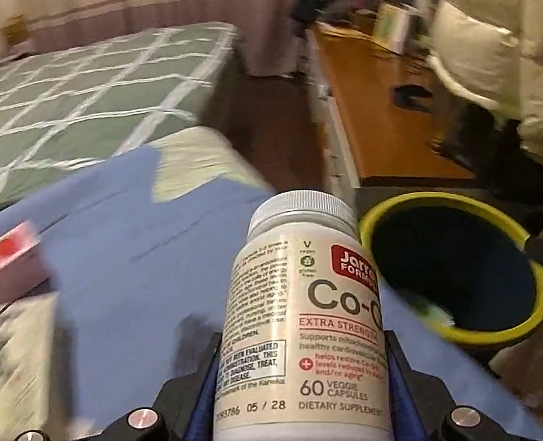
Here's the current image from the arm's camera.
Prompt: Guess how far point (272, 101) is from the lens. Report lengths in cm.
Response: 269.3cm

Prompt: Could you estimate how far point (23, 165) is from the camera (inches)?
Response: 34.4in

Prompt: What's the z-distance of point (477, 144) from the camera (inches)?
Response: 28.3in

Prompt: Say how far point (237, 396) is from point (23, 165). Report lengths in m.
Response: 1.047m

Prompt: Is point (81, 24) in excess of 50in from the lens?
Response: yes

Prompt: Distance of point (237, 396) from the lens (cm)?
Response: 8.1cm

